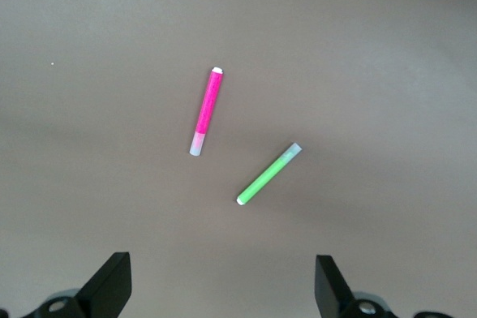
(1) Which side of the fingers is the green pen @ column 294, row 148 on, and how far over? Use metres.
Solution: 0.088 m right
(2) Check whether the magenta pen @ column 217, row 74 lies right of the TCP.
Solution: No
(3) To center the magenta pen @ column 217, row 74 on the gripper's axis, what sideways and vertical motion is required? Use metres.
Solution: 0.029 m left, 0.130 m up
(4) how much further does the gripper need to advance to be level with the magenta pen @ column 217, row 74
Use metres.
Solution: 0.295 m
